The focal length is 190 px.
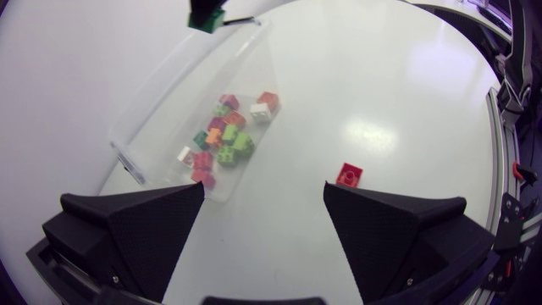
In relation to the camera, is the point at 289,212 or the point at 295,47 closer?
the point at 289,212

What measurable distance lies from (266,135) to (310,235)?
195 mm

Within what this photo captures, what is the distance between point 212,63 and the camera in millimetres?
381

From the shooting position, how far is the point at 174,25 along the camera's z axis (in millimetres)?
502

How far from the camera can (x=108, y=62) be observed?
0.382m

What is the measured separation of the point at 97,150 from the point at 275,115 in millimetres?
552

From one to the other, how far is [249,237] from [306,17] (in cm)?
70.1

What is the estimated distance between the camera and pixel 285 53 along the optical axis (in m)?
0.490

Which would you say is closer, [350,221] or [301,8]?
[350,221]

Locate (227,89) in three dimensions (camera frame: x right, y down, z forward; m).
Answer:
(-0.043, -0.059, 0.225)

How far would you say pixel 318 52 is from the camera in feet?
1.483

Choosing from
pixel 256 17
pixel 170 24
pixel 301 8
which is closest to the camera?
pixel 170 24

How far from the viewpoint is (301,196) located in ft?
0.917

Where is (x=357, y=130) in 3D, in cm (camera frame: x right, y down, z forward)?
(16.4, -1.3, 30.5)

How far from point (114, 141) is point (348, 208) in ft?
1.029

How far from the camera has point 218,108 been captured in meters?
0.225

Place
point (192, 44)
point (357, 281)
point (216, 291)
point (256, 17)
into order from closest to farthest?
1. point (357, 281)
2. point (216, 291)
3. point (192, 44)
4. point (256, 17)

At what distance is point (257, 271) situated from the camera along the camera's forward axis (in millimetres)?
234

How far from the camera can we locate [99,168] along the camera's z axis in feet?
1.482

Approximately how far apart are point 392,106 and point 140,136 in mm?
469

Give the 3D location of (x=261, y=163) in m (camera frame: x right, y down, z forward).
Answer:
(-0.003, 0.044, 0.334)

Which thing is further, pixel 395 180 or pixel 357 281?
pixel 395 180

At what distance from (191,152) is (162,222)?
0.150m
